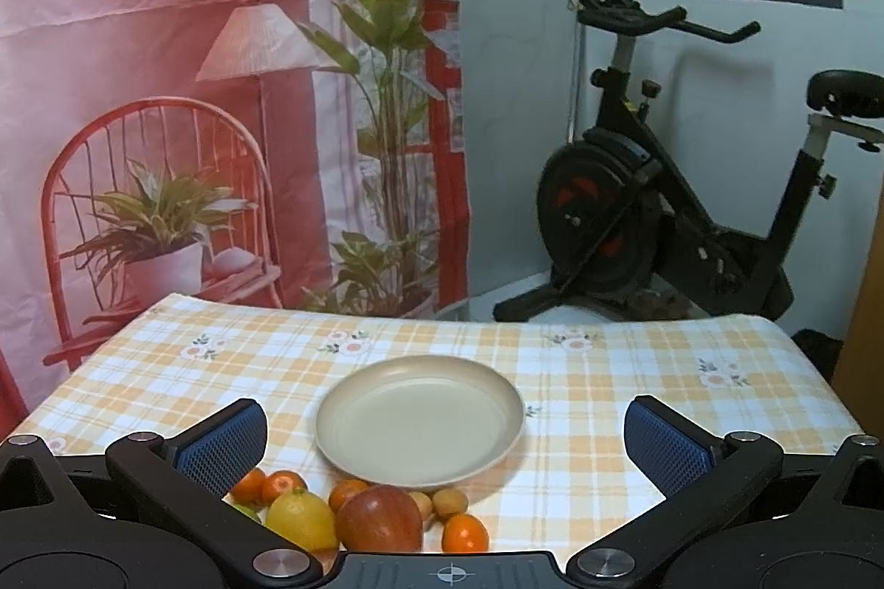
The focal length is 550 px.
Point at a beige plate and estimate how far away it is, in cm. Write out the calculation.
Position in the image: (410, 421)
Opposite edges: (315, 421), (523, 421)
Apparent size = 523 − 315 = 208 px
Actual size ≈ 19.5 cm
Distance = focal length × actual size ÷ apparent size = 550 × 19.5 ÷ 208 = 51.6 cm
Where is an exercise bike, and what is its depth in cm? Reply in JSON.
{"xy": [619, 214], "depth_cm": 145.0}
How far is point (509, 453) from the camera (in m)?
0.480
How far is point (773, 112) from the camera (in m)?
1.254
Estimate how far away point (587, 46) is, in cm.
174.6
